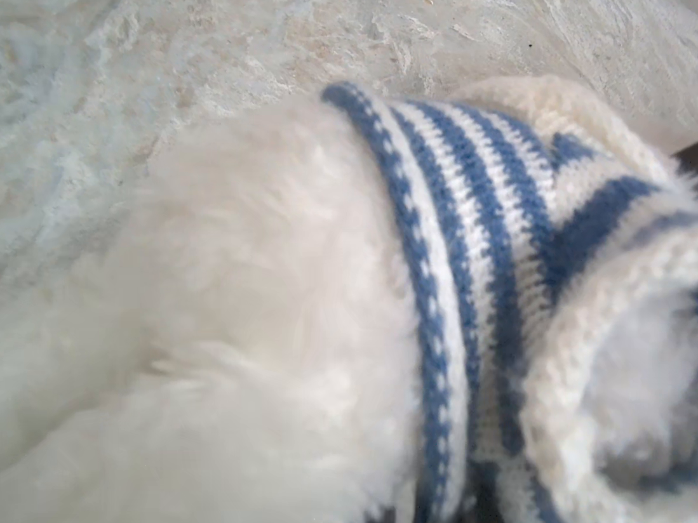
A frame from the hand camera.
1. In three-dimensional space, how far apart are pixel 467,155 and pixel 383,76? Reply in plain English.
The distance from pixel 467,155 to pixel 383,76 is 25 centimetres.
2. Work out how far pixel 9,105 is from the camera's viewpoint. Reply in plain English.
From where the picture was taken, pixel 9,105 is about 25 centimetres away.
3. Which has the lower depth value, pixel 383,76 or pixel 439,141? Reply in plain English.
Of pixel 439,141 and pixel 383,76, the one nearer the lens is pixel 439,141.
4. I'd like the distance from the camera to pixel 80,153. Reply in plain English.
Pixel 80,153 sits 25 centimetres from the camera.
